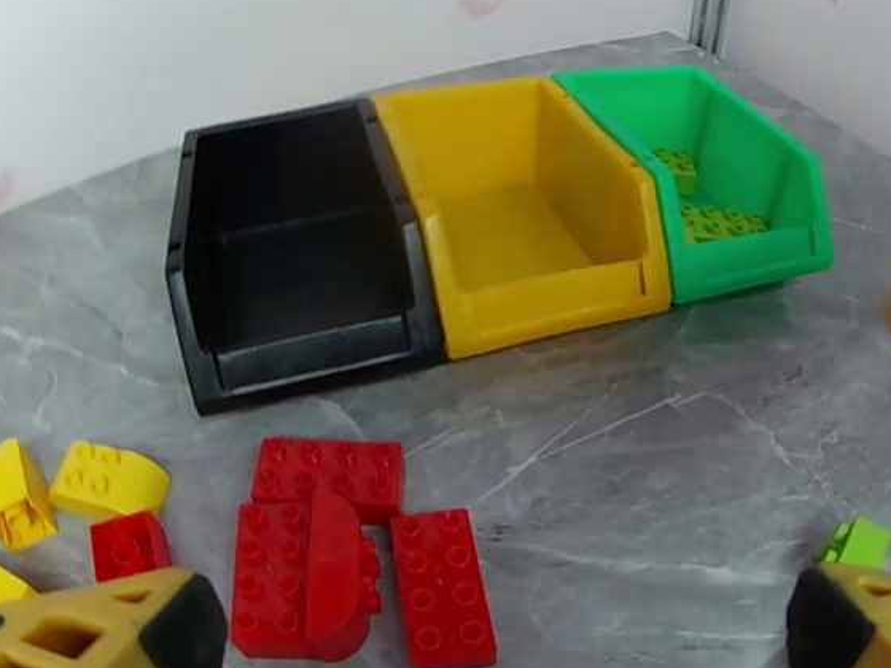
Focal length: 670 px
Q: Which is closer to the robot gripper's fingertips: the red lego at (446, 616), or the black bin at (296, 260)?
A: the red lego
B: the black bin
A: A
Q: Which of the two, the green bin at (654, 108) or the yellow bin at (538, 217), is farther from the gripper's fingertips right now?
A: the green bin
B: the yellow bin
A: A
